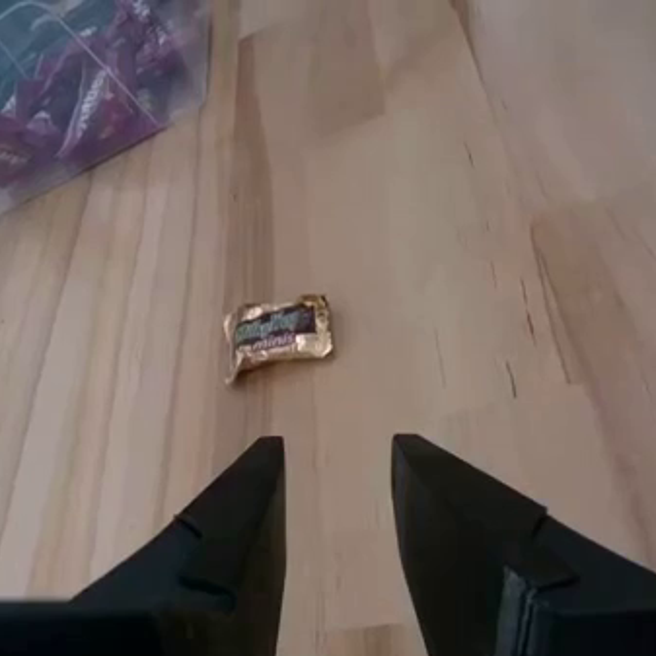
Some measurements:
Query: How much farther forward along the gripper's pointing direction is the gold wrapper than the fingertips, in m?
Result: 0.151 m
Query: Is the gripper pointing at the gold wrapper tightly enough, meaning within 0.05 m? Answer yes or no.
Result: Yes
